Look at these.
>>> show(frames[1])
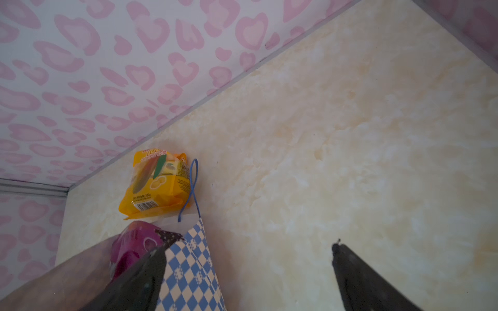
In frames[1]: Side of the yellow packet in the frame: left.
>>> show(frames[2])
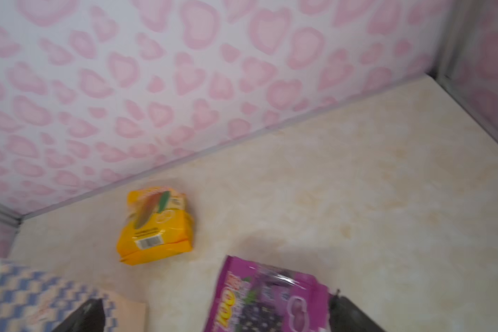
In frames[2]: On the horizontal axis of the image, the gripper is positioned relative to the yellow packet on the right.
